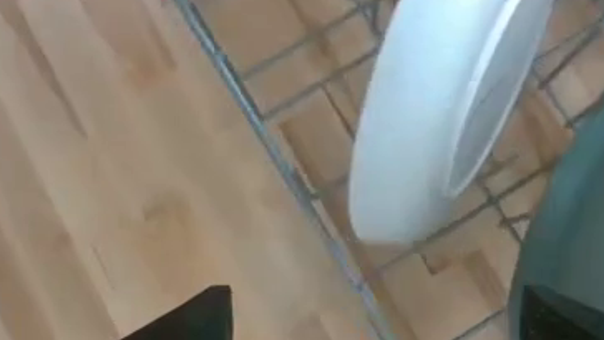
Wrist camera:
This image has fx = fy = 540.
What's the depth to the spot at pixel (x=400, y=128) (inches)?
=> 7.7
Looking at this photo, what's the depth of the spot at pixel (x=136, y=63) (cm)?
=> 43.6
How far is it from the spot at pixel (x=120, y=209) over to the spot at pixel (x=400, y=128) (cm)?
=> 28.3
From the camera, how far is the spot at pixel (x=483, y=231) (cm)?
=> 38.6
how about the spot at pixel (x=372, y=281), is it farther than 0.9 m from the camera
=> No
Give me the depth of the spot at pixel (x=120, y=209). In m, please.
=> 0.415
